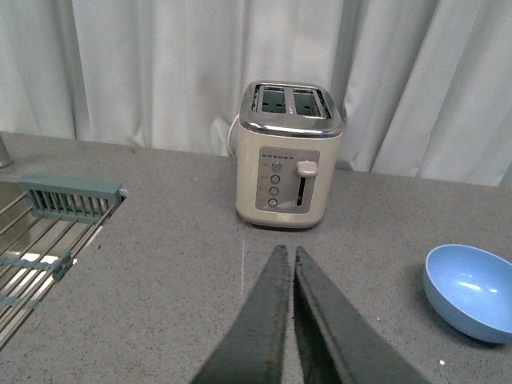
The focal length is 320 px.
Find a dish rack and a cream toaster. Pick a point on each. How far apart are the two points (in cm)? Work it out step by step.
Dish rack: at (65, 211), depth: about 63.1 cm
Cream toaster: at (273, 159), depth: about 44.9 cm
Difference in the image plane: about 41.2 cm
Depth difference = 63.1 - 44.9 = 18.2 cm
Total distance = sqrt(difference in the image plane^2 + depth difference^2) = sqrt(41.2^2 + 18.2^2) = 45.0 cm
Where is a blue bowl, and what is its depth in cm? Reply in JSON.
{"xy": [466, 279], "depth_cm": 44.2}
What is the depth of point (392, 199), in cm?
63.5
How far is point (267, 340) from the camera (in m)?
0.063
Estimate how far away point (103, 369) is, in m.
0.329
